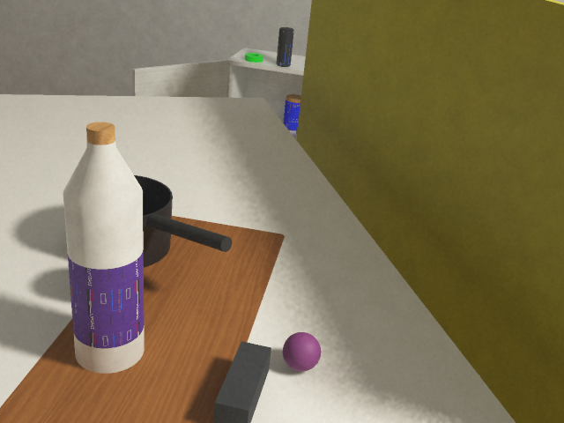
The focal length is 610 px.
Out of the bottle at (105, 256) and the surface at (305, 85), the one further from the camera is the surface at (305, 85).
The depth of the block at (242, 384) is 714 mm.
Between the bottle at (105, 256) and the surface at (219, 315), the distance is 253 mm.
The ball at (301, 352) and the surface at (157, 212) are 339 mm apart.
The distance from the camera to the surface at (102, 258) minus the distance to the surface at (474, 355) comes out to -372 mm.
